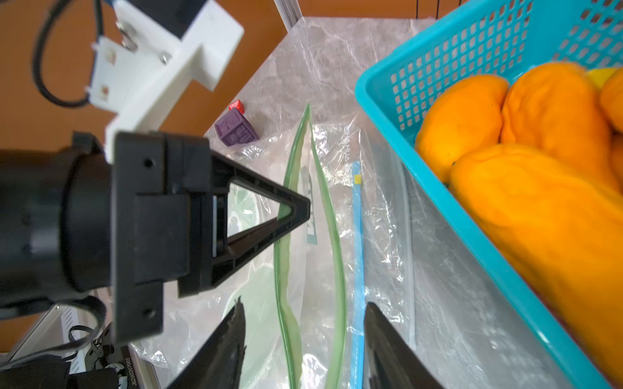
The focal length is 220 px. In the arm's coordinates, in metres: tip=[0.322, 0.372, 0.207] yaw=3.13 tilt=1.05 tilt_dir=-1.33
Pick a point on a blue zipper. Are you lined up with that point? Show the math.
Blue zipper: at (357, 236)
Where the gripper would land if it went straight down: (370, 324)
Gap right in the picture ≈ -0.003 m
Gap up in the picture ≈ 0.092 m
Picture right, in the arm's axes = (cos(yaw), sin(yaw)) = (cos(3.13), sin(3.13)) = (-1.000, 0.012)
Picture up, in the arm's axes = (-sin(yaw), cos(yaw)) = (-0.012, -1.000)
Move = gap right × picture right + gap up × picture up = -0.003 × (-1.000, 0.012) + 0.092 × (-0.012, -1.000) = (0.002, -0.092) m
Goal = tip + move = (0.322, 0.372) + (0.002, -0.092) = (0.324, 0.280) m
Length of the move = √(0.002² + (-0.092)²) = 0.092 m
Lined up (within 0.02 m)? 0.092 ≥ 0.02, so no
